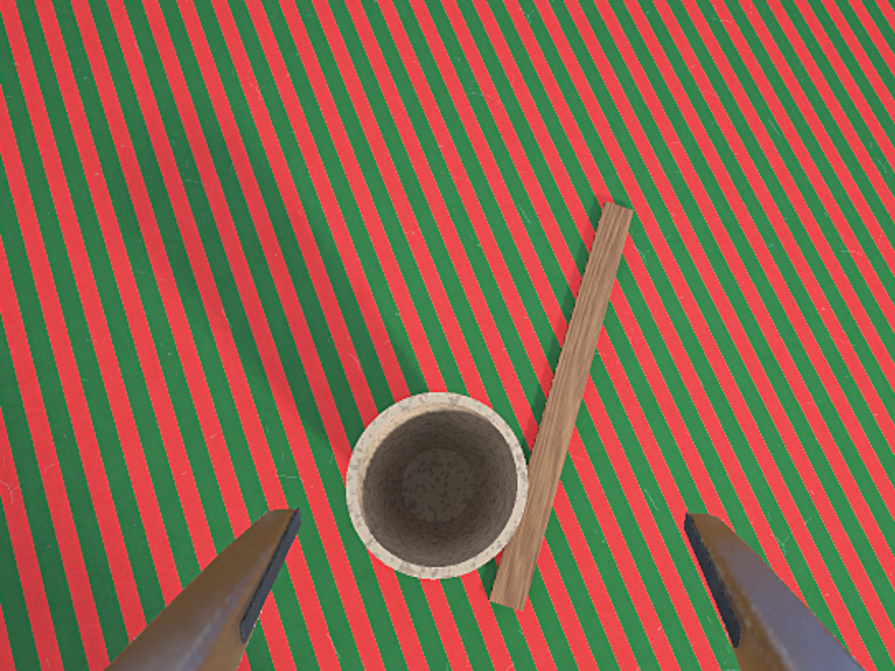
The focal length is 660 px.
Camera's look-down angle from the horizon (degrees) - 77°
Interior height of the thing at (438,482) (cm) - 8.1 centimeters
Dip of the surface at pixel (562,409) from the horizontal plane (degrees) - 0°
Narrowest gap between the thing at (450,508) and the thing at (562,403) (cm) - 1.8 centimeters
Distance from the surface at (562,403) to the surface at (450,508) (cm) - 7.6 centimeters
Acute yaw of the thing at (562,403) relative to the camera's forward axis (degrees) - 15°
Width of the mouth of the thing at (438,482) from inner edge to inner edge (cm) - 5.9 centimeters
